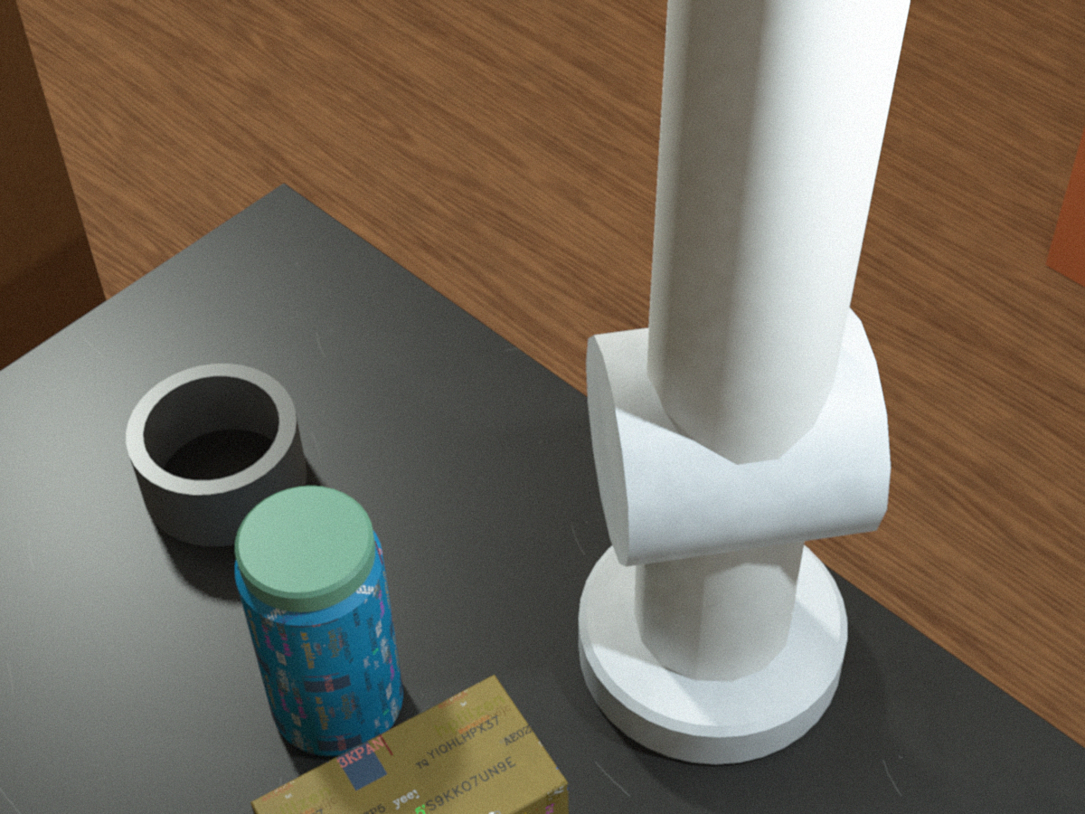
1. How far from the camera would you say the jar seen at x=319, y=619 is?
Close to 80.6 cm.
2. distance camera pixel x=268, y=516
It's 82.1 cm away.
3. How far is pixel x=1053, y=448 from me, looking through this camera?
It's about 222.4 cm away.
